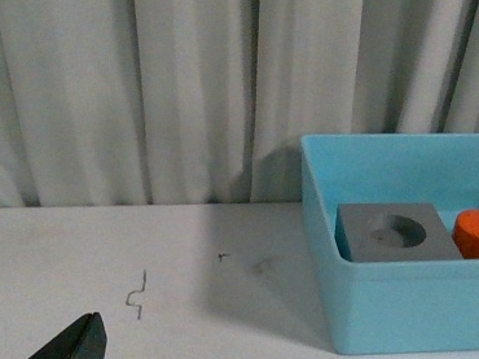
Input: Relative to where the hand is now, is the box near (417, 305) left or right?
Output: Right.
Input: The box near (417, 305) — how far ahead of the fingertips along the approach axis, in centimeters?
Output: 23.0 cm.
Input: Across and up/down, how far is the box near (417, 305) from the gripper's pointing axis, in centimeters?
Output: 11.5 cm to the right, 19.3 cm down.
